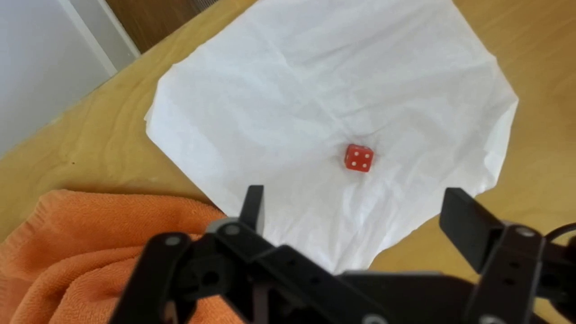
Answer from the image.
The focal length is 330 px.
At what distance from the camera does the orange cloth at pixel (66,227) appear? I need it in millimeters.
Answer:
246 millimeters or so.
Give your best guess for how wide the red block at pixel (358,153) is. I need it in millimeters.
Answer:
Approximately 18 millimeters.
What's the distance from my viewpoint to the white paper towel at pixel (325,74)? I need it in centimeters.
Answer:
Its depth is about 22 centimeters.
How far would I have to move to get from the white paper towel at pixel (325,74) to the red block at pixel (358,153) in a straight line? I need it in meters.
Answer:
Approximately 0.06 meters.
